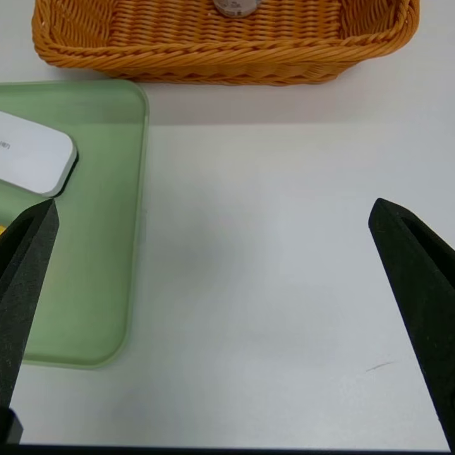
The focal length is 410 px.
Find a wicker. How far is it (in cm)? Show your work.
Location: (262, 57)
Edge pixels: (34, 42), (407, 42)
Size in pixels = 407 - 34 = 373 px
Physical size ≈ 28.3 cm
Distance from the camera = focal length * physical size / size in pixels = 410 * 28.3 / 373 = 31.1 cm
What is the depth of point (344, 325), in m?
0.323
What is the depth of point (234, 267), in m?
0.347
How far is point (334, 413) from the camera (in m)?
0.308
